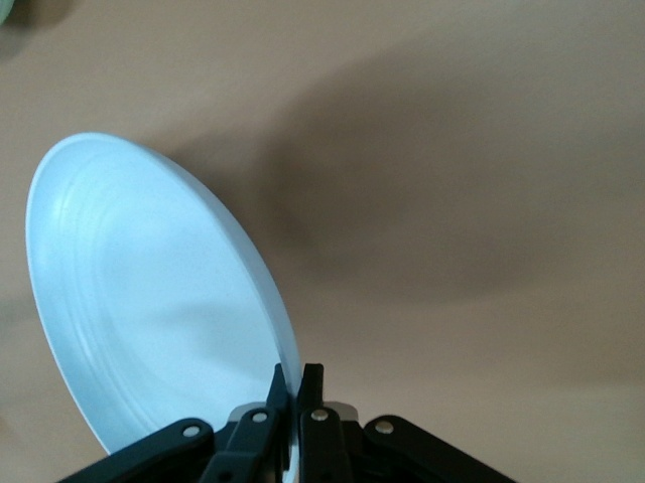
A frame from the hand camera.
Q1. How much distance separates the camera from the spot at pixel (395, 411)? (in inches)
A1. approximately 15.9 in

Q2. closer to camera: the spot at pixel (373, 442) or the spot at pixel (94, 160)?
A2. the spot at pixel (373, 442)

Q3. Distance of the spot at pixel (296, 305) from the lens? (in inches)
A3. approximately 14.8 in

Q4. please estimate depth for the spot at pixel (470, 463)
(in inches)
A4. approximately 3.7 in

